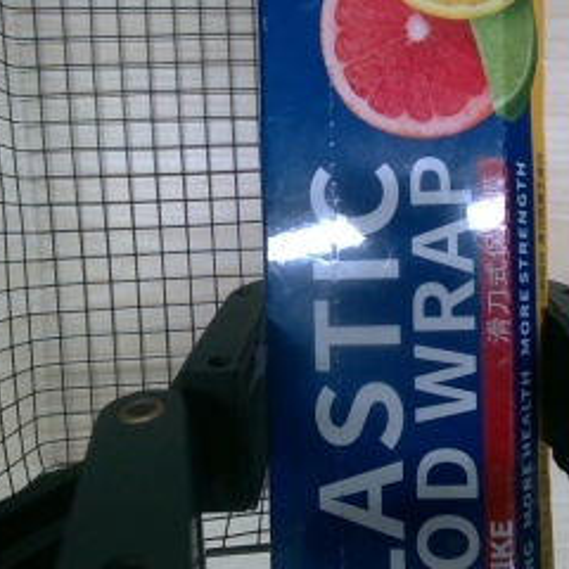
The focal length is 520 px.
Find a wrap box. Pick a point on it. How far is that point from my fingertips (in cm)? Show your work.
Where the fingertips would meet: pixel (397, 318), depth: about 11.4 cm
Wrap box: pixel (401, 295), depth: about 7.2 cm
Forward = object depth - fingertip depth = 7.2 - 11.4 = -4.2 cm
Right of the fingertips: about -0.3 cm
Down from the fingertips: about -0.6 cm
Distance = sqrt(forward^2 + right^2 + down^2) = sqrt((-4.2)^2 + (-0.3)^2 + (-0.6)^2) = 4.3 cm
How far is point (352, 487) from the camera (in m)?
0.072
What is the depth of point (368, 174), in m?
0.072
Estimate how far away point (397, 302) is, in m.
0.072
